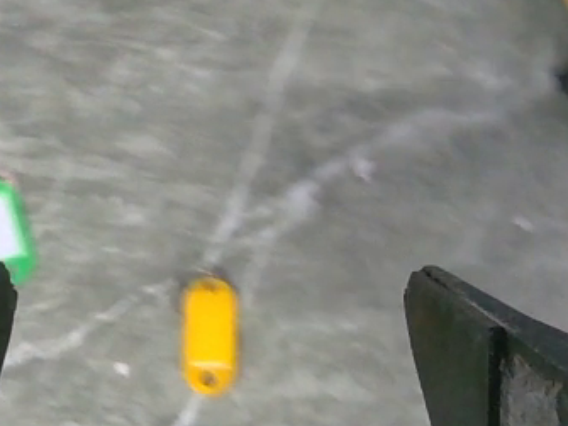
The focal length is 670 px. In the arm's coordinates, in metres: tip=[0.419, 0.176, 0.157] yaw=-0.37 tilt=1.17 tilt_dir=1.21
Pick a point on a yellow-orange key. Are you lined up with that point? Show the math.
Yellow-orange key: pixel (209, 297)
Where the gripper would land if lowered vertically: (232, 332)
Gap right in the image: about -0.010 m
Gap up in the image: about 0.014 m
Image right, in the arm's axes = (cos(yaw), sin(yaw)) = (cos(-0.37), sin(-0.37)) = (0.932, -0.362)
Image up, in the arm's axes = (-sin(yaw), cos(yaw)) = (0.362, 0.932)
Move = gap right * image right + gap up * image up = -0.010 * (0.932, -0.362) + 0.014 * (0.362, 0.932) = (-0.004, 0.017) m
New position = tip + move = (0.419, 0.176) + (-0.004, 0.017) = (0.415, 0.193) m
Distance to move = sqrt((-0.004)^2 + 0.017^2) = 0.017 m
Lined up (within 0.02 m)? 0.017 < 0.02, so yes
